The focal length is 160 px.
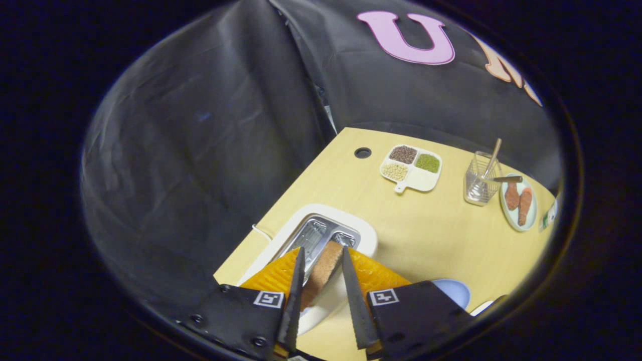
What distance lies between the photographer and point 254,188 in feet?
1.803

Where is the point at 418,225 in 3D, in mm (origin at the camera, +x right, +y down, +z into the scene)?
(200, 96, 304)

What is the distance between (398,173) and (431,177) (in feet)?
0.283

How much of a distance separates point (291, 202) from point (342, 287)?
1.117ft

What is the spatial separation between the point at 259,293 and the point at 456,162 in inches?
21.36

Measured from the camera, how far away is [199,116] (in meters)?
0.334

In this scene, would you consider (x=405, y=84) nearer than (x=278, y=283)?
No

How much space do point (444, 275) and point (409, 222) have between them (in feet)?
0.526

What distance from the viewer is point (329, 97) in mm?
591

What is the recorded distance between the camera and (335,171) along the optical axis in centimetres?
47.8

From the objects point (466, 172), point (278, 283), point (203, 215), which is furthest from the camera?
point (203, 215)

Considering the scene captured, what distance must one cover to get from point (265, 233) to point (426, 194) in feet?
1.375

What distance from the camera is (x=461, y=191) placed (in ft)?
1.024

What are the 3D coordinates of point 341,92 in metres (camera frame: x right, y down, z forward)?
(0.064, -0.441, 0.559)

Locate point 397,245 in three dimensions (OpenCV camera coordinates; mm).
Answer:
(145, 136, 290)

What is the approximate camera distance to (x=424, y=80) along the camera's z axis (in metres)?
0.361

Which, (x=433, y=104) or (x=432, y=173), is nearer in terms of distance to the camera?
(x=432, y=173)

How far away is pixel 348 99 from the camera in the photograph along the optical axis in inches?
22.76

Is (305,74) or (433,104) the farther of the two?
(305,74)

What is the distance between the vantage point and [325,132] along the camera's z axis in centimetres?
73.8

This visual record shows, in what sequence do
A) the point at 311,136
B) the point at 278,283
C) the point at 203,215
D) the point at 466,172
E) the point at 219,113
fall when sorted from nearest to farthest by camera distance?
the point at 278,283
the point at 466,172
the point at 219,113
the point at 203,215
the point at 311,136

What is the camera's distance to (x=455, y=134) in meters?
0.451

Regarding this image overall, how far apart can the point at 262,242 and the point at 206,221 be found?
0.256 metres
